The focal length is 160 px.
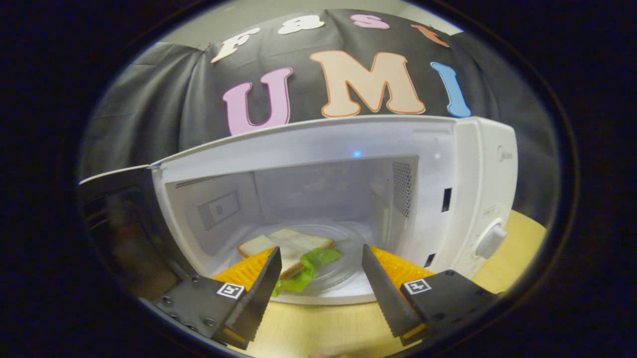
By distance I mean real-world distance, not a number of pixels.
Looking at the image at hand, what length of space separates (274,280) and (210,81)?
83.9cm

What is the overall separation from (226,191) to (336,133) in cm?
26.6

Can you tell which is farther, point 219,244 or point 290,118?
point 290,118

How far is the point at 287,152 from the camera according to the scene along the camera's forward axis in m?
0.097

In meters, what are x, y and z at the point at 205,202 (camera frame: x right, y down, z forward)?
(-0.181, 0.036, 0.206)

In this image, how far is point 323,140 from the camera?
0.092 meters

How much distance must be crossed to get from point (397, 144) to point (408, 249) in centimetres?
10.3

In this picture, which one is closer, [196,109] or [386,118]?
[386,118]

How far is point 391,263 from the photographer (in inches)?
3.93

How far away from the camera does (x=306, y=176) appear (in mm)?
389

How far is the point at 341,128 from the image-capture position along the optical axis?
8.9cm

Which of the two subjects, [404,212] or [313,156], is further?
[404,212]

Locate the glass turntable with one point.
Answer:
(343, 268)

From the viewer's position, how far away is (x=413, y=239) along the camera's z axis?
11.0 centimetres

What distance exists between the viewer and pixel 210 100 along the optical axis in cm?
45.8

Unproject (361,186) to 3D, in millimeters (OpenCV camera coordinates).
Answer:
(100, 10, 371)

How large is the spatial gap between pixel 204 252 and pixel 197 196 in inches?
3.83

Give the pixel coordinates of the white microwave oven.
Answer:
[477, 164]

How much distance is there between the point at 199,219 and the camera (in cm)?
18.3
